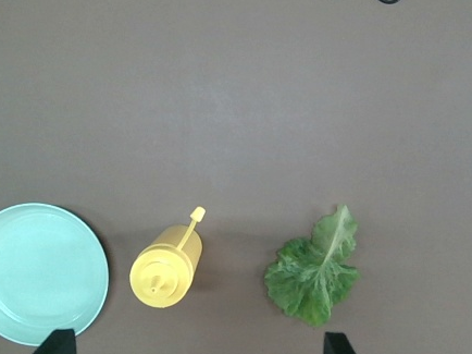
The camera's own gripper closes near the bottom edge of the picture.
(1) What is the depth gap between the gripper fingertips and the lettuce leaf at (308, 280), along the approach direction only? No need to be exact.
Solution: 40 cm along the approach axis.
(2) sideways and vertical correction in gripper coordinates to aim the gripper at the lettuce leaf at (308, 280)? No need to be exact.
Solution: Go 12 cm to the right and 11 cm down.
